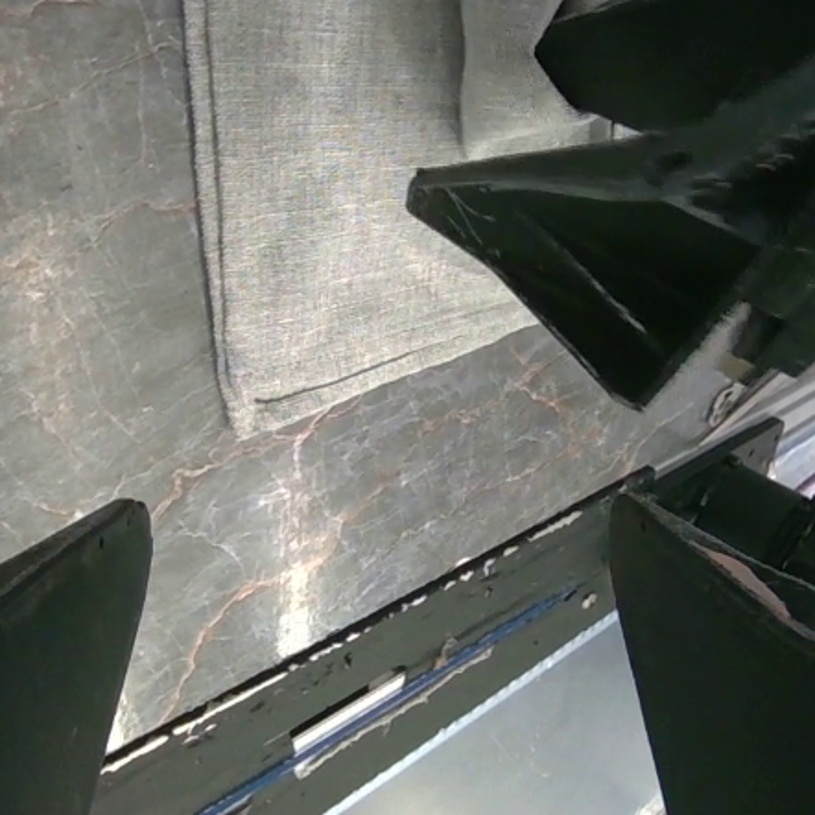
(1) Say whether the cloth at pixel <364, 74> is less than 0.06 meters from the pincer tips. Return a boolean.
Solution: False
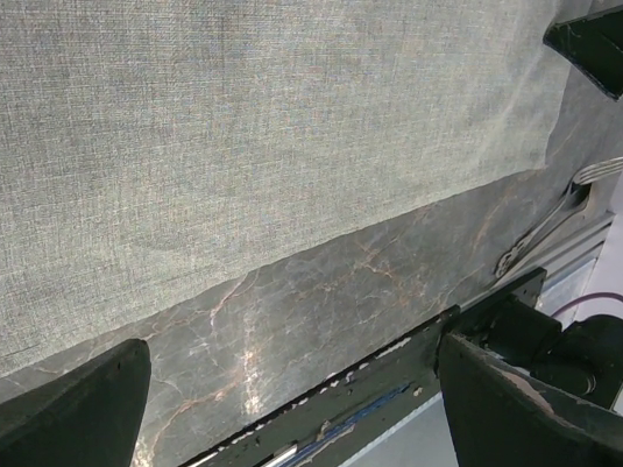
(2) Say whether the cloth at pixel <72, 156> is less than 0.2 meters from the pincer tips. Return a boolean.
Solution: True
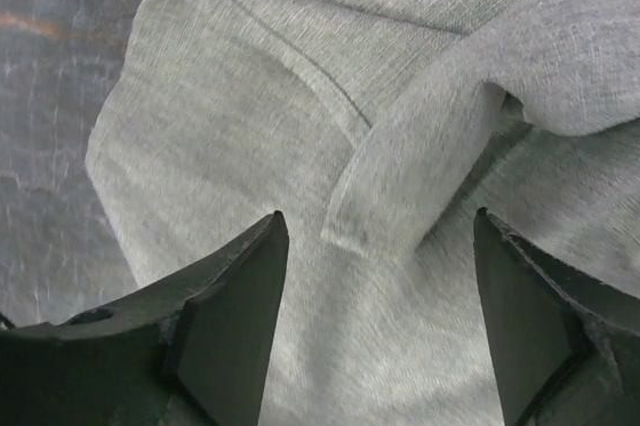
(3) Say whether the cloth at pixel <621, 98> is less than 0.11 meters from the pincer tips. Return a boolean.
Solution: True
